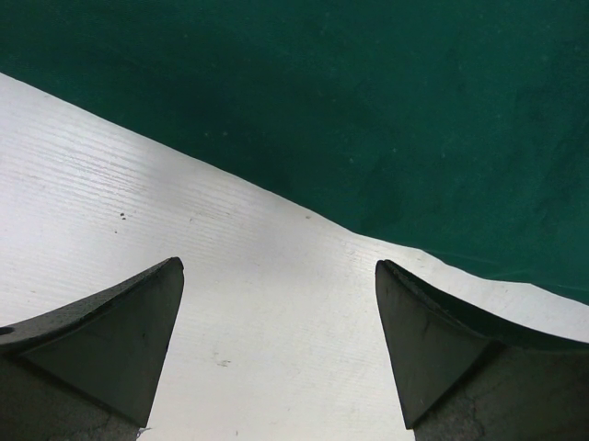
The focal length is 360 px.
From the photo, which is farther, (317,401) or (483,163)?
(317,401)

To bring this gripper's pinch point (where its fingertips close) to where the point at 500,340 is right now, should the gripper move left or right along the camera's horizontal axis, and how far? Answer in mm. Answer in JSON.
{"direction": "right", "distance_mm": 45}

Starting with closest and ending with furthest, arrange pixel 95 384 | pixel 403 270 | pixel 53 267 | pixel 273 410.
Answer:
1. pixel 95 384
2. pixel 403 270
3. pixel 53 267
4. pixel 273 410

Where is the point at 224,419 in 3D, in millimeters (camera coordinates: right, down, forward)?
(-56, 160, 294)

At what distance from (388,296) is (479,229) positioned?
13.4cm

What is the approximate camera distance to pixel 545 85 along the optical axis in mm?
208

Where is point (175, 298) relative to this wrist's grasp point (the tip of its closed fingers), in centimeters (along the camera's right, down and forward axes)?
(-4.0, 1.1, -1.0)

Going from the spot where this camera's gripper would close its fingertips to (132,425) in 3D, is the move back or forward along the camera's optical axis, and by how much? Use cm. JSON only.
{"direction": "back", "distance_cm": 4.7}

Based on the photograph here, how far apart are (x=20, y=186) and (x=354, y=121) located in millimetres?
186

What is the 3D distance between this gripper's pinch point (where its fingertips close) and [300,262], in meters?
0.104

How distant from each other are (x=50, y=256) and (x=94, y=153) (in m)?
0.068

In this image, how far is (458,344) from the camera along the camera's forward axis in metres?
0.076

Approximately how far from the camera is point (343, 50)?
0.196m

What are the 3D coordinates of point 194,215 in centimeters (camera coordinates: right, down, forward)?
(-5.9, -0.6, 21.9)

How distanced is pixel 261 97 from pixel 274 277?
12.0cm

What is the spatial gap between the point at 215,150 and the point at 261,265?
85 millimetres

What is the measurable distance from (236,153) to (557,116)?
188 millimetres

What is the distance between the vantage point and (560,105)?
20.8 centimetres

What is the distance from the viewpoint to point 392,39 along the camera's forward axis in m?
0.199

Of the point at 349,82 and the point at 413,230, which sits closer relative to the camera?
the point at 349,82

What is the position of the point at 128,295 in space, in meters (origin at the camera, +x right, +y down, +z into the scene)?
(-0.046, 0.020, 0.101)

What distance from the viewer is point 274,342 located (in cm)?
27.6

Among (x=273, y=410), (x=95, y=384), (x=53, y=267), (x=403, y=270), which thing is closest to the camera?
(x=95, y=384)

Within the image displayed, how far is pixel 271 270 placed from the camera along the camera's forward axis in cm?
24.9

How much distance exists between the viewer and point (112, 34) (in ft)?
0.552

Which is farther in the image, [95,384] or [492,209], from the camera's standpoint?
[492,209]

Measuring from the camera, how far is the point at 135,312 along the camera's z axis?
4.09 inches
